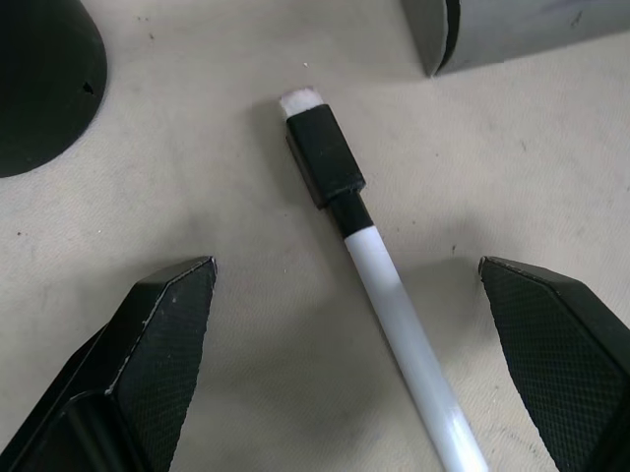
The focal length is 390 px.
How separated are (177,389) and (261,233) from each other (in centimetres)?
4.6

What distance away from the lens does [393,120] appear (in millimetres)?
115

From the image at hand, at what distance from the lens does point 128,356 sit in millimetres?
61

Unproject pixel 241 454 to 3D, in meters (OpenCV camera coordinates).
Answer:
(-0.018, 0.053, 0.094)

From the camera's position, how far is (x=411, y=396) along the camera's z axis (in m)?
0.099

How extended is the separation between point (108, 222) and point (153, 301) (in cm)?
4.8

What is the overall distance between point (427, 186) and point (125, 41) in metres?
0.101

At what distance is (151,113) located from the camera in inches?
4.43

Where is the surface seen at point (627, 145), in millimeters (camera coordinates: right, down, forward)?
(96, -29, 117)

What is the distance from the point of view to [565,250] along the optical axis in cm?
11.1

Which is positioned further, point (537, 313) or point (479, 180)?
point (479, 180)

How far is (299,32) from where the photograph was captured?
118 mm

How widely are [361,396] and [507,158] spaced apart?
8.0cm

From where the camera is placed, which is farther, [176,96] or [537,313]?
[176,96]

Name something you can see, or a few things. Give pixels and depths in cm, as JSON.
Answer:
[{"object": "black-capped marker", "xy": [330, 167], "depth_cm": 9.8}]

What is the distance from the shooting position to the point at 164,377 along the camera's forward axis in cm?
6.9

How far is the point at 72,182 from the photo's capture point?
10.8 cm
